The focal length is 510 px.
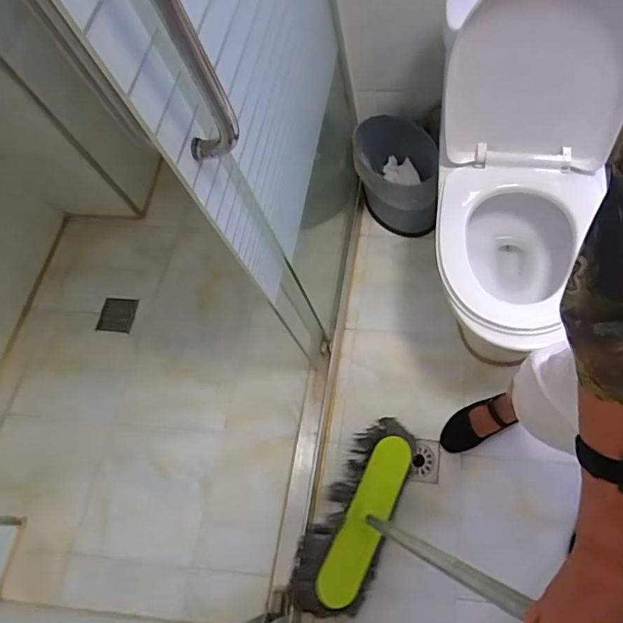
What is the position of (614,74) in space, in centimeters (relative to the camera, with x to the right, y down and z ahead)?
(57.7, -45.4, 87.7)

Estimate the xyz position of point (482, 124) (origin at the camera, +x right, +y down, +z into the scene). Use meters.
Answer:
(0.353, -0.384, 0.996)

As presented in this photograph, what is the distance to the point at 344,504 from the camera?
48.01 inches

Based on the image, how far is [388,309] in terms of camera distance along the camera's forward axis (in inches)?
55.25

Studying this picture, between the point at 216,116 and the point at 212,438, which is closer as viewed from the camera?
the point at 216,116

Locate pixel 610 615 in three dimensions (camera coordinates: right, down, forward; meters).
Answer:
(0.241, 0.246, 0.388)

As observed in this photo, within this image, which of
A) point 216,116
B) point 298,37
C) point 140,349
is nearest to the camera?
point 216,116

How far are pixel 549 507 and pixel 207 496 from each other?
0.79m

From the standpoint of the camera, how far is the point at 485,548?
1040 millimetres

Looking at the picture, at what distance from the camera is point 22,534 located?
1.39 meters

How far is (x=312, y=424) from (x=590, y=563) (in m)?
0.94

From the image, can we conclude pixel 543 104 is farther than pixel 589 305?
Yes

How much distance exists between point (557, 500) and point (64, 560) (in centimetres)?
112.2

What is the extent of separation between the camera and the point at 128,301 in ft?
5.39

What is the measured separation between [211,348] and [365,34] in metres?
0.91

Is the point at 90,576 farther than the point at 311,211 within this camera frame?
No

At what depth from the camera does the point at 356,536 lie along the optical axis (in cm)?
115.5

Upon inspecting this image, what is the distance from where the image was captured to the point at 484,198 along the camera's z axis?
1.03 metres

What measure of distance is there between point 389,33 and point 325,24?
0.16 meters

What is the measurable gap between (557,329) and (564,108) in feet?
1.47

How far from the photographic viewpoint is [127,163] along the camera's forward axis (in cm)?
157.8

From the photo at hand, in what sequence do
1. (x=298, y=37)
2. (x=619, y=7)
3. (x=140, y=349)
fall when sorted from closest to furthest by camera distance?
1. (x=619, y=7)
2. (x=298, y=37)
3. (x=140, y=349)

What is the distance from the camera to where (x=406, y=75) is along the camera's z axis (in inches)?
51.50
